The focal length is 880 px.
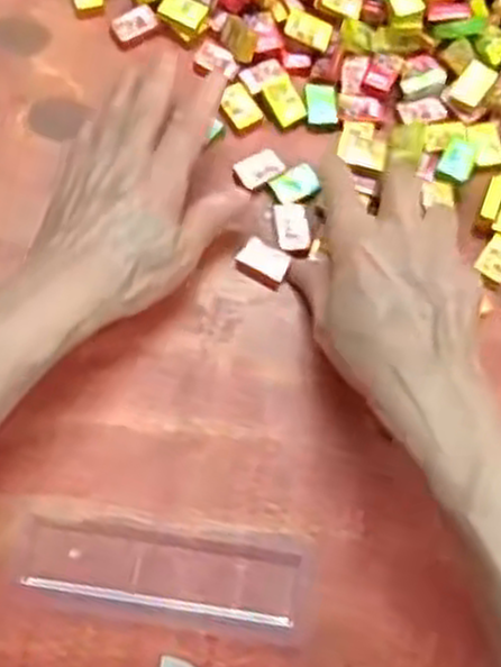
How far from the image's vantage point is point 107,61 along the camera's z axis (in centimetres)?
49.4

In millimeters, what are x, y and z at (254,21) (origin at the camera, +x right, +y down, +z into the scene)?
(2, -176, 487)

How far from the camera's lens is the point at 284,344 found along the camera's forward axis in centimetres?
44.5

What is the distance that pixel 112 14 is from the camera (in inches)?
19.79

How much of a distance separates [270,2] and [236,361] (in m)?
0.21

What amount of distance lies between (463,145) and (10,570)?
0.32m

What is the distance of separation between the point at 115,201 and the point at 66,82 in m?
0.12

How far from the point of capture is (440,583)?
1.351 ft

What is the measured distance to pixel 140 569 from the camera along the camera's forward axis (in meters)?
0.41

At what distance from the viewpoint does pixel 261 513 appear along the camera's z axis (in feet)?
1.38

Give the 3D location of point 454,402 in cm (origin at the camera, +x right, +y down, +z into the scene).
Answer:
(8.2, 2.7, 35.8)

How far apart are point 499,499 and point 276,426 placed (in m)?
0.12

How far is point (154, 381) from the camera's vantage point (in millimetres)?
437

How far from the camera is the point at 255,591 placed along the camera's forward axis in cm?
41.1

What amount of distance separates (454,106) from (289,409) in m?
0.20

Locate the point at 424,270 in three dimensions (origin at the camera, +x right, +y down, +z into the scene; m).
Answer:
(0.078, -0.029, 0.397)

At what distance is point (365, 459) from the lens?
430 mm
